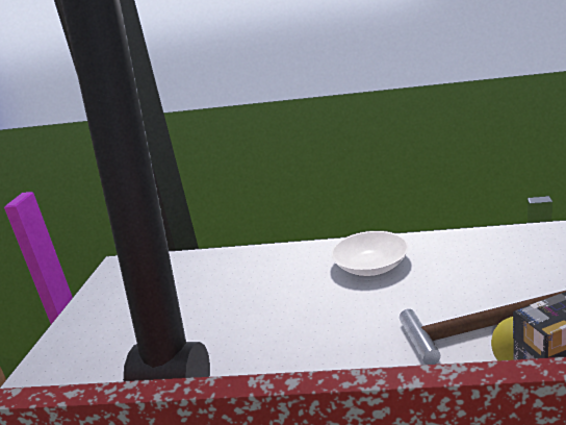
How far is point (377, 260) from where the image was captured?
1162 mm

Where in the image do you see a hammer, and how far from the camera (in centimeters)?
[456,326], 91.6 centimeters

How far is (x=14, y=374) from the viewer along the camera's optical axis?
1.047 m

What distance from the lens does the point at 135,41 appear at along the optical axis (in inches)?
89.37

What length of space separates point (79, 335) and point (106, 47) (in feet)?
2.245

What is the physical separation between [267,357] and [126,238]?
0.426m

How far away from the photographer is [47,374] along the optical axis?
1.030m

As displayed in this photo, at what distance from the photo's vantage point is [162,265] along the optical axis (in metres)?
0.625

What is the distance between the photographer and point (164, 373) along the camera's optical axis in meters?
0.640

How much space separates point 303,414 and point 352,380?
0.117 ft

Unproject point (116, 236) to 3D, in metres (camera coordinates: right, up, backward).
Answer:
(-0.156, -0.023, -0.614)

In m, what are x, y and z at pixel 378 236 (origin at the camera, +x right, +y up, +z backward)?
(0.182, -0.047, -1.198)

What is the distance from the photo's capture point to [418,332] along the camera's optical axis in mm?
909

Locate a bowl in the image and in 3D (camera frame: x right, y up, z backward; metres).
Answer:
[369, 252], at (0.165, -0.076, -1.192)

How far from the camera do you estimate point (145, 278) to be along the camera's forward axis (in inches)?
24.32
